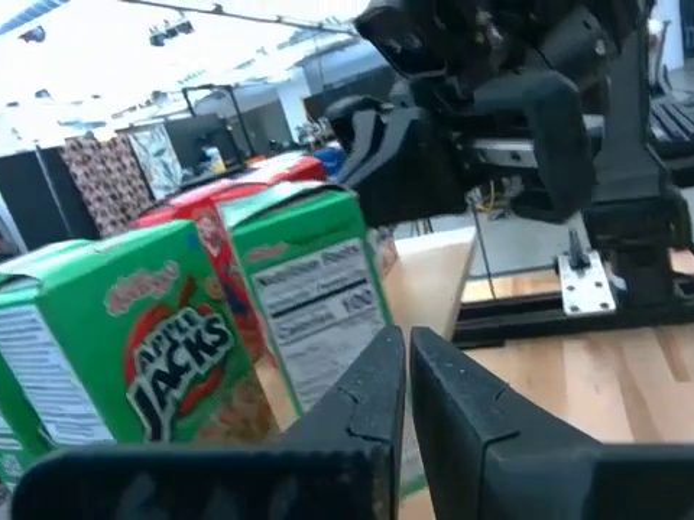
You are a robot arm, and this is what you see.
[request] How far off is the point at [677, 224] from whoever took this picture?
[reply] 0.431 meters
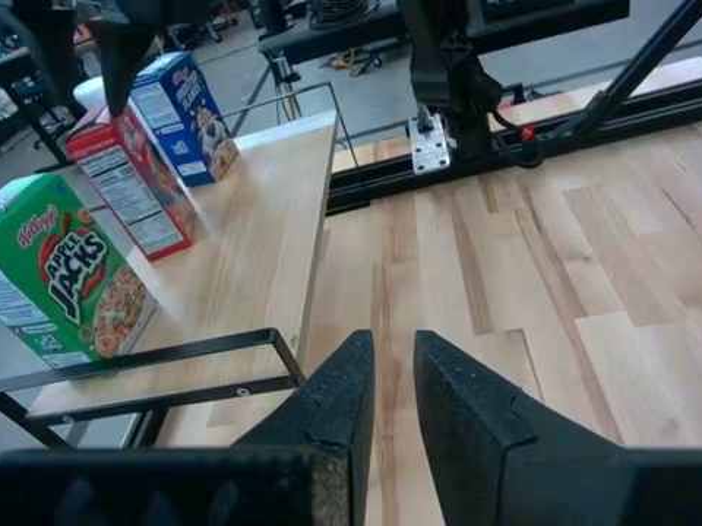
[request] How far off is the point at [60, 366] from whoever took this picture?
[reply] 0.309 meters
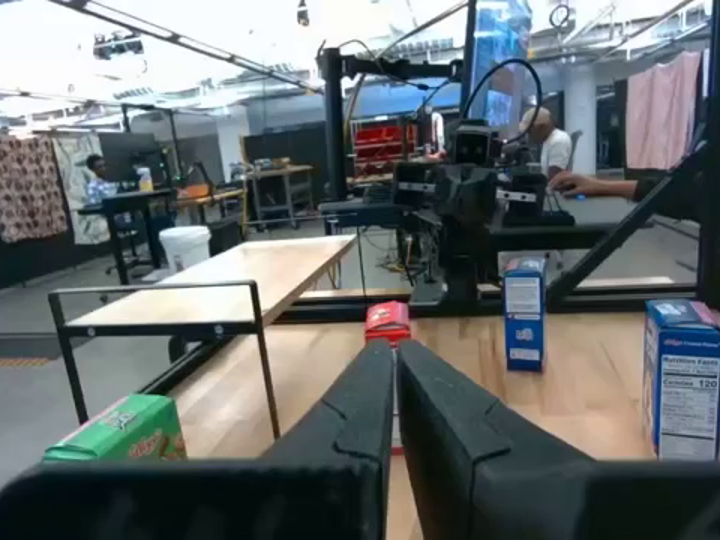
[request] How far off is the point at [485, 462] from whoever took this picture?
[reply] 0.057 meters
